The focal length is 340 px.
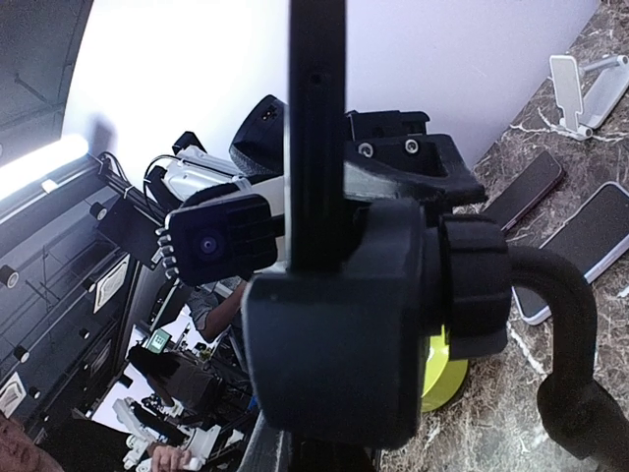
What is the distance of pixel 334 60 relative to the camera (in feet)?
0.15

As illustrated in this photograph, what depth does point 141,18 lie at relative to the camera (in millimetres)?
580

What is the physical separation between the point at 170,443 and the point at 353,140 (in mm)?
1107

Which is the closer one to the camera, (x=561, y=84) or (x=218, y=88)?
(x=561, y=84)

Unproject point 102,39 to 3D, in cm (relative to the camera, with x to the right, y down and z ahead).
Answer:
(-49.0, -47.6, 61.6)

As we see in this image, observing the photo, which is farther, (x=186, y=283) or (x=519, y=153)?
(x=519, y=153)

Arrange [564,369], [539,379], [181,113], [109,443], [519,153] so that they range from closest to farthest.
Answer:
[564,369]
[539,379]
[519,153]
[181,113]
[109,443]

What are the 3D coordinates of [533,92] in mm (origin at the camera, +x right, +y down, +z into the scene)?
(426, -269, 493)

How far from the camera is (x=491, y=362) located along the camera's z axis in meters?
0.28

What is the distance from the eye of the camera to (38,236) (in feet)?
10.64

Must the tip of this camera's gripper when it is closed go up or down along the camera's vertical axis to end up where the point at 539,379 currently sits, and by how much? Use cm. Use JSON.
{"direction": "down", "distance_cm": 6.5}

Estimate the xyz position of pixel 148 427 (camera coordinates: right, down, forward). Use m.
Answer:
(-0.489, 0.593, 0.859)

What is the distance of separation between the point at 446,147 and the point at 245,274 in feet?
0.36

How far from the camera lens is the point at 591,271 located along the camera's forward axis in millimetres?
209

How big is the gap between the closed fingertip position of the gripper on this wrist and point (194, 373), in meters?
2.87

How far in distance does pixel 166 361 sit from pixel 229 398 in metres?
0.66

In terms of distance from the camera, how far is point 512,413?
21.8 cm

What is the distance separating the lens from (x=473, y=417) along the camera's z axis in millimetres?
254

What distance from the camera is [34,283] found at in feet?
10.99

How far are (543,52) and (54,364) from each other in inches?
231.07

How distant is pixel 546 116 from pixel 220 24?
2.002ft

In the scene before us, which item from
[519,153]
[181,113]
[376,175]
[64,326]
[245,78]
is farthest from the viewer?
[64,326]

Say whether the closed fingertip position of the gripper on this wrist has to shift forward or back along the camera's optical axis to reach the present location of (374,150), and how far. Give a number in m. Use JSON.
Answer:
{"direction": "forward", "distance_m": 0.049}

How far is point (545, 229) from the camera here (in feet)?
1.00

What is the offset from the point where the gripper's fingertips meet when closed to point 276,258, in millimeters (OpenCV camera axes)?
(-14, -42, 69)

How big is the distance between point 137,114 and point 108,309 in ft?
18.13

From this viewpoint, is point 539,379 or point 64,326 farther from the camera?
point 64,326
